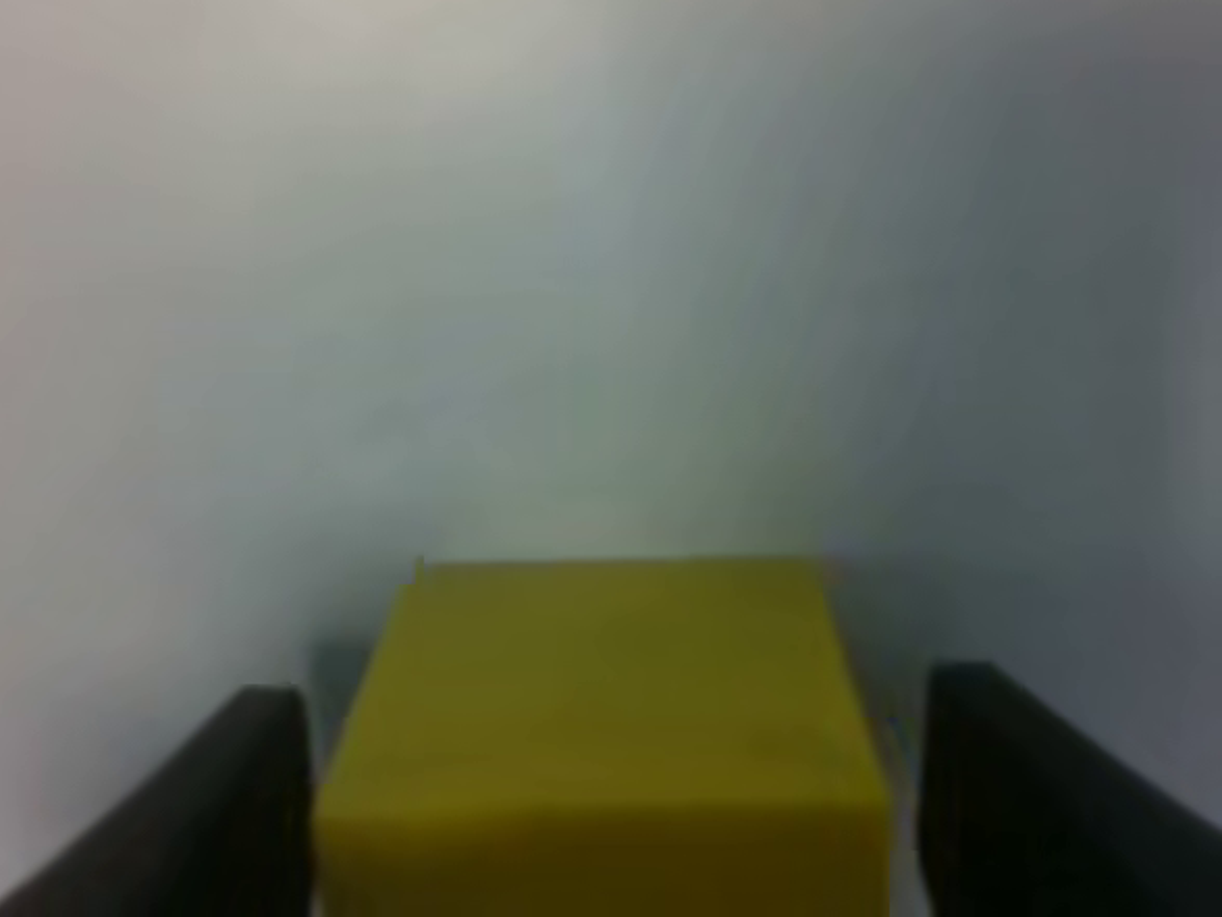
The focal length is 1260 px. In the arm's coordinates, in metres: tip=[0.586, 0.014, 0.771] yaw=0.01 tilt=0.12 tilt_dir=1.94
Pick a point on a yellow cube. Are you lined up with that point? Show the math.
Yellow cube: pixel (601, 722)
Where the gripper would land: (587, 734)
Offset right in the picture ≈ 0.001 m
Offset up in the picture ≈ 0.010 m
Picture right, in the arm's axes = (cos(yaw), sin(yaw)) = (cos(0.01), sin(0.01)) = (1.000, 0.010)
Picture up, in the arm's axes = (-sin(yaw), cos(yaw)) = (-0.010, 1.000)
Move = offset right × picture right + offset up × picture up = 0.001 × (1.000, 0.010) + 0.010 × (-0.010, 1.000) = (0.001, 0.010) m
New position = tip + move = (0.586, 0.014) + (0.001, 0.010) = (0.587, 0.024) m
Distance to move = √(0.001² + 0.010²) = 0.010 m
Lined up (within 0.02 m)? 0.010 < 0.02, so yes
